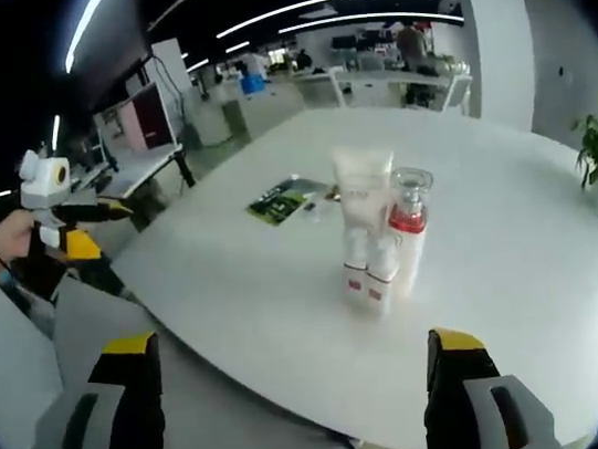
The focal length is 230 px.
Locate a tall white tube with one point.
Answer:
(363,187)

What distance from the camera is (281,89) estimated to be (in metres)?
2.505

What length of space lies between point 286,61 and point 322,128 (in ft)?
16.116

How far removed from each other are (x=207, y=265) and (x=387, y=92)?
92.66 inches

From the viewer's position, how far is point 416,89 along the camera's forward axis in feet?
9.457

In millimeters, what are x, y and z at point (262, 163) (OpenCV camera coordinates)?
(-114, -193, 714)

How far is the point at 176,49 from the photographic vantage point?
322.7 centimetres

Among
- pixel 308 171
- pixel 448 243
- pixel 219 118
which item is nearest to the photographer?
pixel 448 243

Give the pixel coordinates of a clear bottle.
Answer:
(408, 226)

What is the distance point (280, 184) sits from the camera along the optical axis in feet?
1.878

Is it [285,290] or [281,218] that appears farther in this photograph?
[281,218]

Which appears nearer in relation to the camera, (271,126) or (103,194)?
(103,194)

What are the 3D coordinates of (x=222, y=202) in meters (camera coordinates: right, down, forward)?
(-0.193, -0.056, 0.573)

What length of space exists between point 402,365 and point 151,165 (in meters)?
0.776

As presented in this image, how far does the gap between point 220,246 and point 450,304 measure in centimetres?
40.7

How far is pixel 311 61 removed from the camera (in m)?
4.336

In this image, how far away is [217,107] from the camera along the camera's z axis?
10.623 feet

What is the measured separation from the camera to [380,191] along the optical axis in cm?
21.8

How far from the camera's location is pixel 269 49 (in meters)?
4.208
